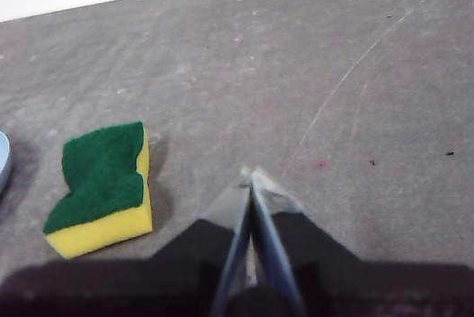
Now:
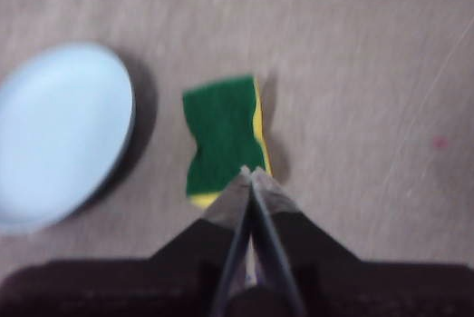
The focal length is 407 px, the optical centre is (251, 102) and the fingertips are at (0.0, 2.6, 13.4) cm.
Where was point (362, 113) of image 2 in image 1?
[250, 153]
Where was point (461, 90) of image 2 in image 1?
[336, 125]
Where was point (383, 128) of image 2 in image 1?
[269, 161]
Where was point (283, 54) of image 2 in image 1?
[177, 121]
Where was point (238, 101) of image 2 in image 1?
[124, 140]
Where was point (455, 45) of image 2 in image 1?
[328, 98]
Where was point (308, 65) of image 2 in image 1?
[200, 126]
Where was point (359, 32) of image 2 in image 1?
[248, 99]
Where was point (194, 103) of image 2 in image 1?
[75, 146]
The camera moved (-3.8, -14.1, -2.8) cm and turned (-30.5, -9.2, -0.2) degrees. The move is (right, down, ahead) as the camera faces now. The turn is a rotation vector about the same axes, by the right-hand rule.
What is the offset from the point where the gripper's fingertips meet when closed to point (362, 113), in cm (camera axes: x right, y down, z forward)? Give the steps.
Match in image 1: (250, 153)
Lens distortion: small
Without the rotation = (250, 153) rotated by (30.5, 9.2, 0.2) degrees = (320, -75)
Parallax in y = -75 - 113 = -188 px
Pixels from centre = -75 - 102 = -177 px
Depth = (focal length * move down - pixels from centre * move ahead) / parallax = (407 * (-14.1) - (-177) * (-2.8)) / (-188) = (-5738.7 - 495.6) / (-188) = -6234.3 / (-188) = 33.2 cm
Right of the camera = (x - centre x) * depth / focal length = (362 - 251) * 33.2 / 407 = 9.1 cm
Down from the camera = (y - centre y) * depth / focal length = (113 - 102) * 33.2 / 407 = 0.9 cm
Offset = (right, down, depth) - fingertips = (9.1, 0.9, 33.2) - (0.0, 2.6, 13.4) = (9.1, -1.7, 19.8) cm
Between the fingers? no
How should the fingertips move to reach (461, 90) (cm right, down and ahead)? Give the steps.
Match in image 1: (336, 125)
Lens distortion: small
Without the rotation = (336, 125) rotated by (30.5, 9.2, 0.2) degrees = (425, -113)
Parallax in y = -113 - 90 = -203 px
Pixels from centre = -113 - 102 = -215 px
Depth = (focal length * move down - pixels from centre * move ahead) / parallax = (407 * (-14.1) - (-215) * (-2.8)) / (-203) = (-5738.7 - 602) / (-203) = -6340.7 / (-203) = 31.2 cm
Right of the camera ≈ 15.9 cm
Down from the camera ≈ -0.9 cm
Offset = (right, down, depth) - fingertips = (15.9, -0.9, 31.2) - (0.0, 2.6, 13.4) = (15.9, -3.5, 17.8) cm
Between the fingers? no
